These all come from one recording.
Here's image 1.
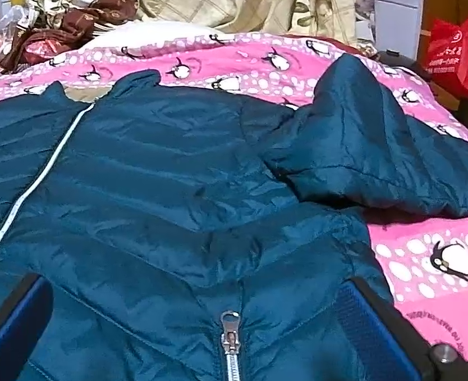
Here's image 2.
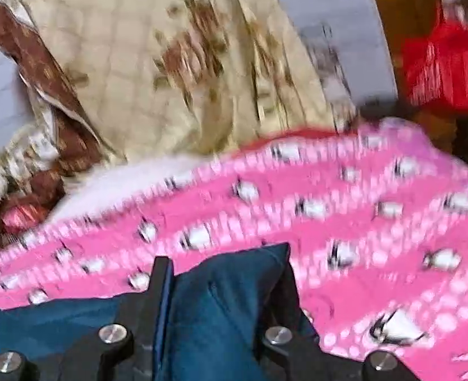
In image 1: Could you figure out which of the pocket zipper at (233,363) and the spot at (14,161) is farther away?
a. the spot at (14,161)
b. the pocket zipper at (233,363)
a
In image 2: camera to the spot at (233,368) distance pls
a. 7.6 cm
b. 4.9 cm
a
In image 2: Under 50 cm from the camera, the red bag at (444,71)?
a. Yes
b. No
b
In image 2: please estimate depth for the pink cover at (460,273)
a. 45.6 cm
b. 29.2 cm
b
